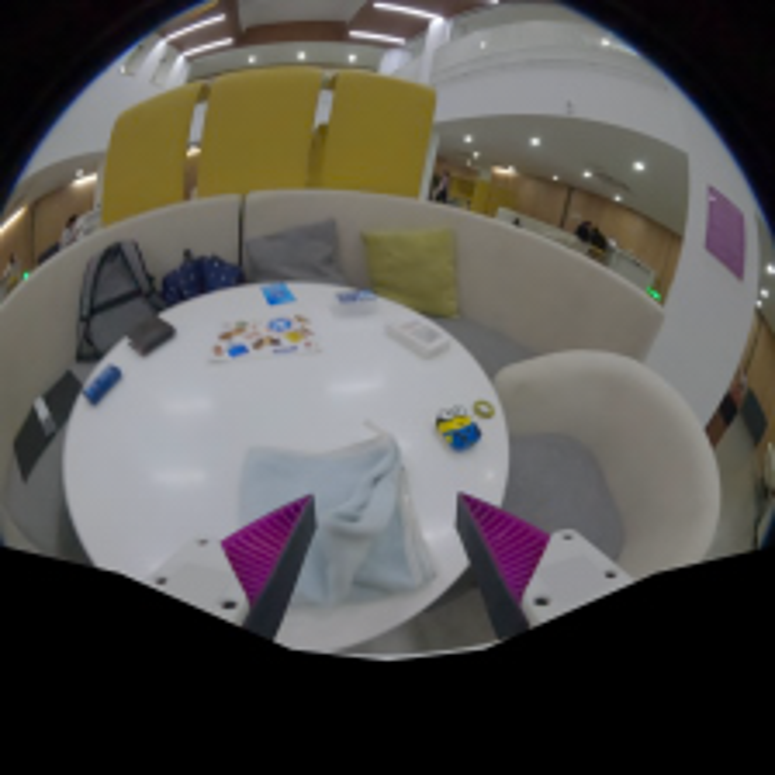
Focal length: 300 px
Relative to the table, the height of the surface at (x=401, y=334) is 1.8 centimetres.
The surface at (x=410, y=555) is 1.7 centimetres above the table.
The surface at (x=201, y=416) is 0.0 centimetres above the table.
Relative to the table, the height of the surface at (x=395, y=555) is 1.7 centimetres.
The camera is 31.8 centimetres above the table.
